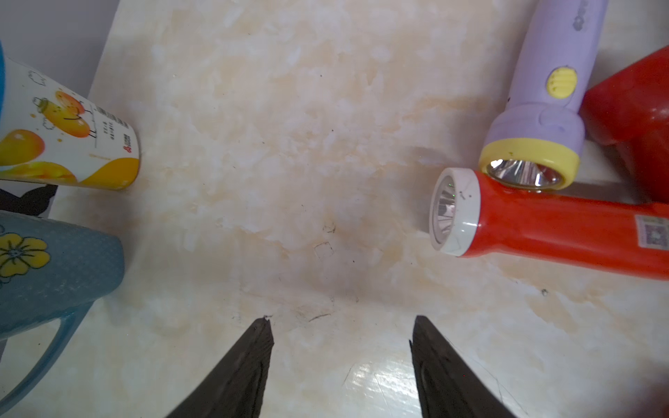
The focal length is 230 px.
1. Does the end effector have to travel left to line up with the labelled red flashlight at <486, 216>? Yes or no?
no
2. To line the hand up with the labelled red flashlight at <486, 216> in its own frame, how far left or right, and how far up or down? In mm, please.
73 millimeters right, then 31 millimeters up
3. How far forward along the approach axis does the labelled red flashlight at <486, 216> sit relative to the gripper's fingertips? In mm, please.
roughly 36 millimeters
